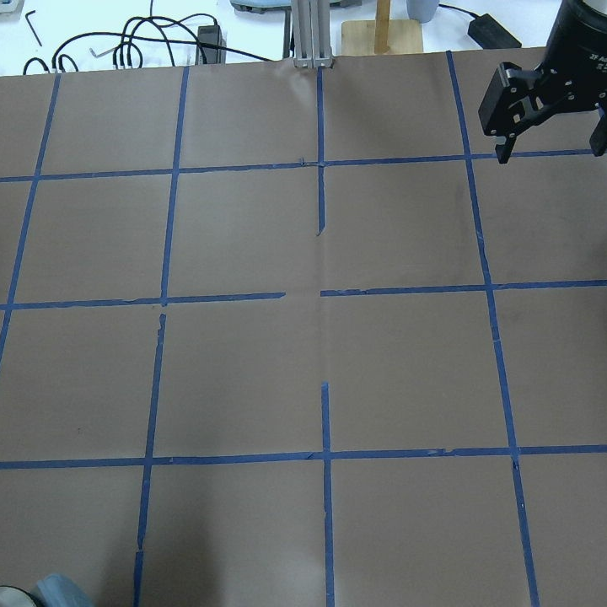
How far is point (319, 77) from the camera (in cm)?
105.0
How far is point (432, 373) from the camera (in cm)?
82.8
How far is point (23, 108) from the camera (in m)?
1.074
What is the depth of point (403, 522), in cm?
74.6
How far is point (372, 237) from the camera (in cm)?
91.9
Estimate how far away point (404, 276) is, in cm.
89.0
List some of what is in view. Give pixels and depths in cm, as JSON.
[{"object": "blue cup on desk", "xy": [421, 11], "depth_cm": 117.9}, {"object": "black power adapter", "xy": [485, 30], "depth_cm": 116.2}, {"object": "wooden mug tree", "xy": [381, 34], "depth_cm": 114.4}]
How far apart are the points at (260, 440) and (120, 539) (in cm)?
21.6
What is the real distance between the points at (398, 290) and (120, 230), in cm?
45.4
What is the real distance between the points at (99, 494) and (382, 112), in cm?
75.0
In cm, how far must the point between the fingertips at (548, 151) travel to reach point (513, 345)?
33.9
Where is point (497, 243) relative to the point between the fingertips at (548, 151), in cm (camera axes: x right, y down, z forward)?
5.6, 5.5, 33.1
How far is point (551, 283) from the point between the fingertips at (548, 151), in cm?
34.4
